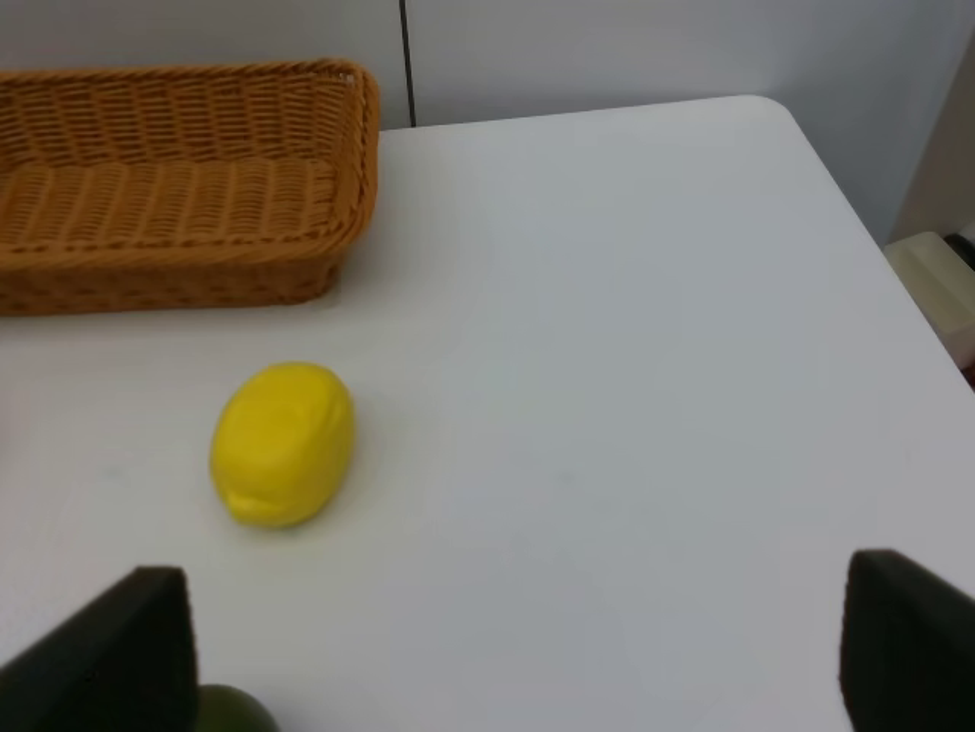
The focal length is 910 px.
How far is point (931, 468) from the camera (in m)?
0.453
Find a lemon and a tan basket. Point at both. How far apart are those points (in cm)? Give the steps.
Lemon: pixel (282, 438), depth ≈ 40.7 cm
Tan basket: pixel (168, 186), depth ≈ 62.8 cm
Difference in the image plane ≈ 19.9 cm
Depth difference = 62.8 - 40.7 = 22.1 cm
Total distance = √(difference in the image plane² + depth difference²) = √(19.9² + 22.1²) = 29.7 cm
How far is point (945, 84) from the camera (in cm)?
70.1
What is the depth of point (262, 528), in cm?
43.6
